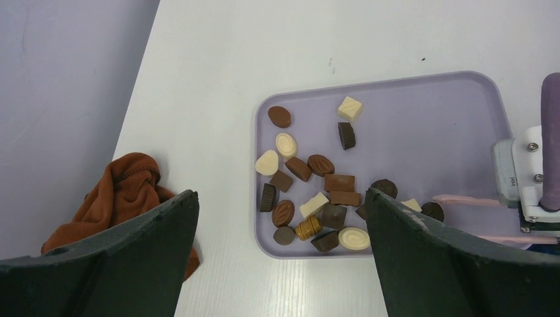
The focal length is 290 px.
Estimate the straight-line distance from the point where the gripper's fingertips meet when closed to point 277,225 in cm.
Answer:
20.6

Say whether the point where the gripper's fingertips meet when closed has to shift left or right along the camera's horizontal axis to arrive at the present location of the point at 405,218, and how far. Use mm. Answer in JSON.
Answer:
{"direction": "right", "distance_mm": 45}

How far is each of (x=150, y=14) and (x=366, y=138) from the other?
0.483 meters

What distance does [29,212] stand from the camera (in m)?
0.362

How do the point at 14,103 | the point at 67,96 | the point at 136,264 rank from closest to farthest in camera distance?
the point at 136,264
the point at 14,103
the point at 67,96

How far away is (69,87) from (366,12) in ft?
1.482

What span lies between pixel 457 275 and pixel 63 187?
49.1 cm

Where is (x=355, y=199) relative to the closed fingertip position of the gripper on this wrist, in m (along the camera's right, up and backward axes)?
(0.084, -0.027, -0.179)

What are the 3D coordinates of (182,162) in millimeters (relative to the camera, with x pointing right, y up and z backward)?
(-148, -4, -414)

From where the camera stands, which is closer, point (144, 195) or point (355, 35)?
point (144, 195)

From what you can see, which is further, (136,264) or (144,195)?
(144,195)

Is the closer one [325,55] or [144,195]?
[144,195]

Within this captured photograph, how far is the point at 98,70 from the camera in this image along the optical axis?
45.1 centimetres

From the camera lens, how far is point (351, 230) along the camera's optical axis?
324 millimetres

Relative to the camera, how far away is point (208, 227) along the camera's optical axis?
1.231 feet

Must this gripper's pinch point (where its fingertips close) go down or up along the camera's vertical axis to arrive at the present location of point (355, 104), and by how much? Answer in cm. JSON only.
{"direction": "up", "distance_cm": 9.1}

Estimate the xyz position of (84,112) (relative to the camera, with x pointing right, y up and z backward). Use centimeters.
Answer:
(-30.5, 7.2, -43.2)

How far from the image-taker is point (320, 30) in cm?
43.8

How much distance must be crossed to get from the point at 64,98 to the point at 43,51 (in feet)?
0.205

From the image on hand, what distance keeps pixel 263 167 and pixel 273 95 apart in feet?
0.359

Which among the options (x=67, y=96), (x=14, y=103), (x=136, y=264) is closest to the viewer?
(x=136, y=264)

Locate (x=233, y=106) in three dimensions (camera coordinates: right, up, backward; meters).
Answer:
(-0.076, 0.079, -0.426)

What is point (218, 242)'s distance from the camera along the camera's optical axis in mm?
366

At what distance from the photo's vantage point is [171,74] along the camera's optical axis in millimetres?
471

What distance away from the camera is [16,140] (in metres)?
0.345

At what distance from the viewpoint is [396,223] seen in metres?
0.107

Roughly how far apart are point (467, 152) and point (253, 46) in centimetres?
33.9
